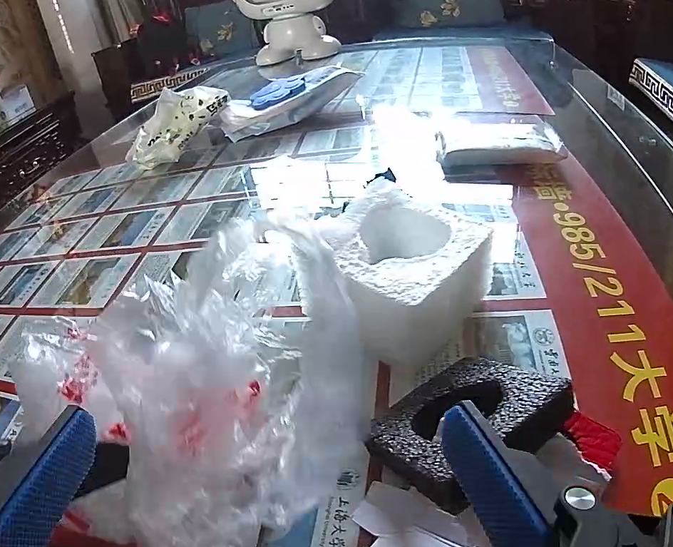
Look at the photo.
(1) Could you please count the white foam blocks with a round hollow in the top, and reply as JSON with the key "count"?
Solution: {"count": 1}
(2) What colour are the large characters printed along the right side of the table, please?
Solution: Yellow
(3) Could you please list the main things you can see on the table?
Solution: On the table there are crumpled clear plastic bags, a white foam block, a dark foam piece with a hole, some packets and a white robot-like figure.
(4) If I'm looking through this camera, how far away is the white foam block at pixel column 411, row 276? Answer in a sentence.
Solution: The white foam block at pixel column 411, row 276 lies at roughly 20.2 cm from the camera.
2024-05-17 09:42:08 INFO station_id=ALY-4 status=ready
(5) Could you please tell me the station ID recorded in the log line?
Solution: The station ID recorded in the log line is ALY-4.
